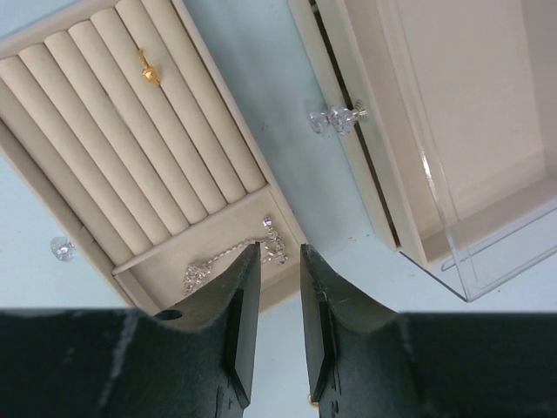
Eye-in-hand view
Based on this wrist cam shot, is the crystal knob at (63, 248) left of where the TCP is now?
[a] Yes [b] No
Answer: a
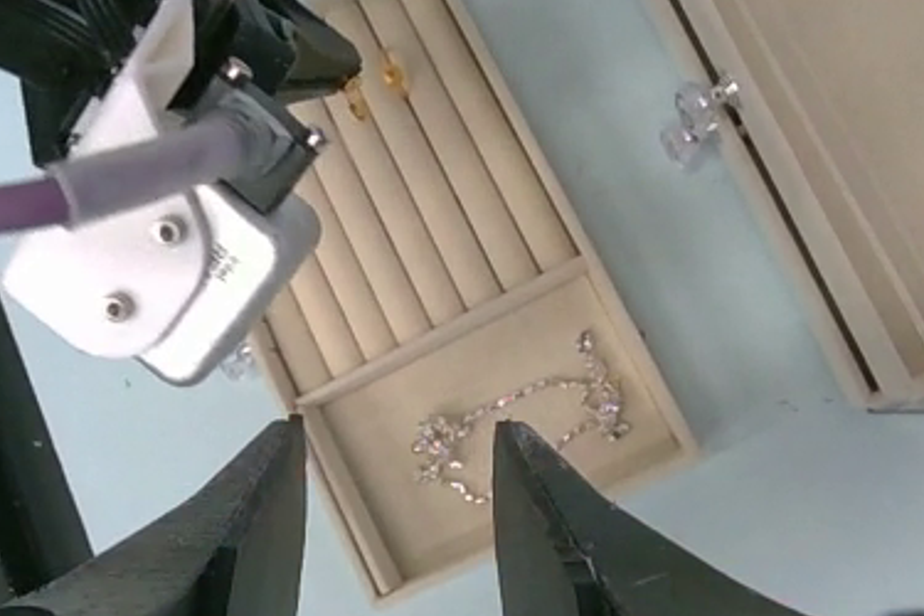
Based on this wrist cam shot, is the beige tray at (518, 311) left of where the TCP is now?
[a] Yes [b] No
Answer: b
